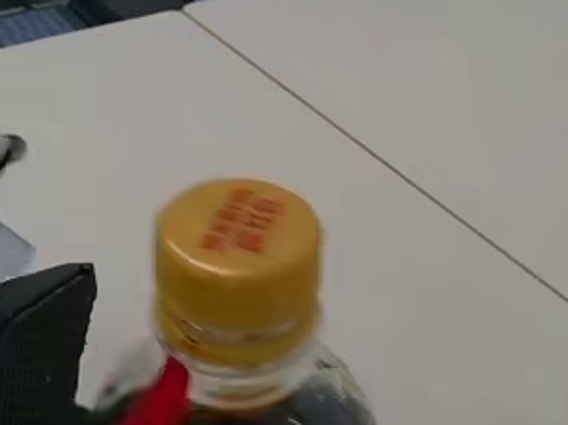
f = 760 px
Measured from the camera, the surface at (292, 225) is 130 mm away.
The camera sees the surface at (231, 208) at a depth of 132 mm.
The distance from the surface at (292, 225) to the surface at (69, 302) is 48 mm.
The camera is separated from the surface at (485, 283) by 365 mm.
